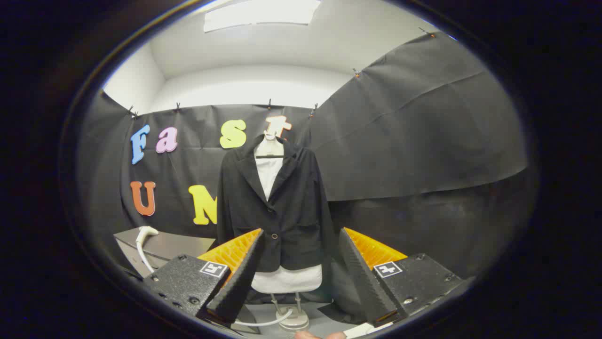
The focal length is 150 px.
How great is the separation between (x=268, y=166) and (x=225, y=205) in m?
0.262

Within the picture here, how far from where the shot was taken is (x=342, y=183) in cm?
80.3

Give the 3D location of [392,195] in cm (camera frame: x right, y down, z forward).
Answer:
(34.8, 11.1, 53.1)

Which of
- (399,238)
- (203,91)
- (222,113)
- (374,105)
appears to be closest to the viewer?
(399,238)

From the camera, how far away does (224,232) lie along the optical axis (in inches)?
19.66

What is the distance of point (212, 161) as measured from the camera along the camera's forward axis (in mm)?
890

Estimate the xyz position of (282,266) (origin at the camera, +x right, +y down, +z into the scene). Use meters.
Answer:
(-0.089, 0.430, 0.481)

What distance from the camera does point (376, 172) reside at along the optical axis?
0.600 meters

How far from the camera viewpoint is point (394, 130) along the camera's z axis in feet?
1.662

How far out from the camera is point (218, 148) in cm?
91.9

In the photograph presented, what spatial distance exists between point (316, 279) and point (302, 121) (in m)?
1.232

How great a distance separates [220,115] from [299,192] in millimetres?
917

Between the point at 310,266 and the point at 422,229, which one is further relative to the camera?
the point at 310,266

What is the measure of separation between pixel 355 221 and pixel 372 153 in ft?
1.324

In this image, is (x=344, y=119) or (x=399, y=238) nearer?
(x=399, y=238)

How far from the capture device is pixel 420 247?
0.378 meters

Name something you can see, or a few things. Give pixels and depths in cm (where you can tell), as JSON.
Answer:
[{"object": "white dress form", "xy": [286, 278], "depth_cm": 45.9}, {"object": "white garment steamer", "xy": [146, 230]}]

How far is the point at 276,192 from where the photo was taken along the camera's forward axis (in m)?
0.591
